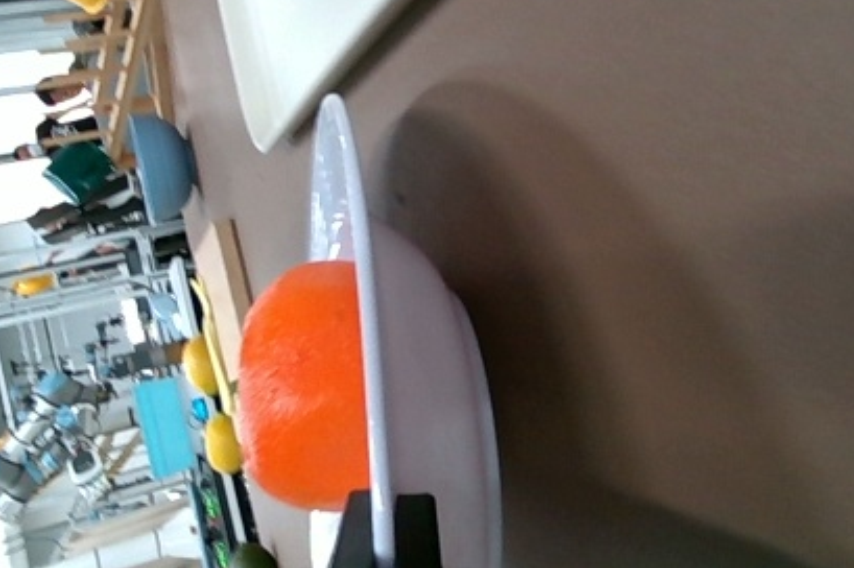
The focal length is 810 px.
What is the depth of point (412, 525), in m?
0.141
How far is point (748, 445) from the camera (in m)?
0.133
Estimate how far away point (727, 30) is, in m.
0.119
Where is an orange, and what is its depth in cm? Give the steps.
Position in the image: (303, 391)
Edges: (292, 267), (306, 509)
Size in pixels = √((306 − 292)² + (509 − 267)²) = 242 px
True size ≈ 6.2 cm
Depth = focal length × true size / size in pixels = 810 × 6.2 / 242 = 20.8 cm
